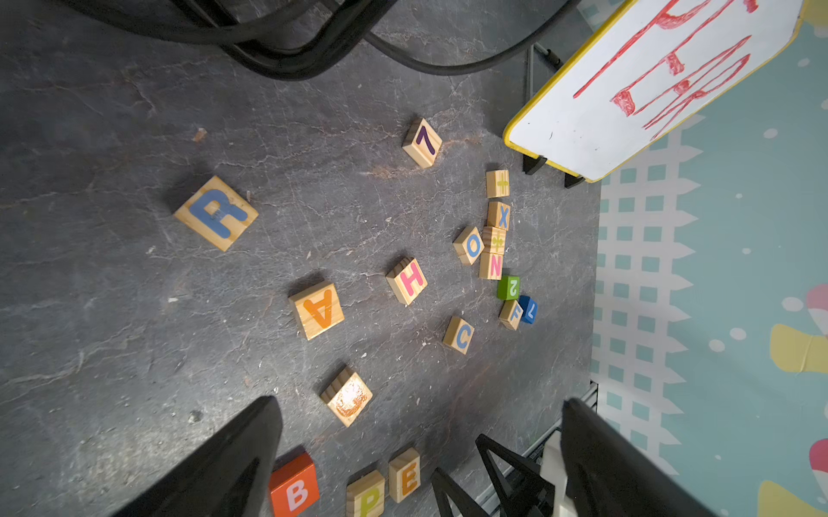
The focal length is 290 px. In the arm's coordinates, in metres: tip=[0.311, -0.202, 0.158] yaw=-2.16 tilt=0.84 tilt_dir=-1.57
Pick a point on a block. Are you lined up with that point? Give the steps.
Block: at (214, 212)
Spot straight below the gripper: (275, 322)
Error right in the picture ≈ -0.035 m
Error up in the picture ≈ 0.069 m
Picture right, in the arm's axes = (cos(yaw), sin(yaw)) = (cos(-2.16), sin(-2.16)) = (-0.556, -0.831)
Picture up, in the arm's axes = (-sin(yaw), cos(yaw)) = (0.831, -0.556)
Move = error right × picture right + error up × picture up = -0.035 × (-0.556, -0.831) + 0.069 × (0.831, -0.556) = (0.077, -0.009) m
New position = tip + move = (0.311, -0.202) + (0.077, -0.009) = (0.388, -0.211) m
Length of the move = √(0.077² + (-0.009)²) = 0.078 m
Lined up (within 0.02 m)? 0.078 ≥ 0.02, so no
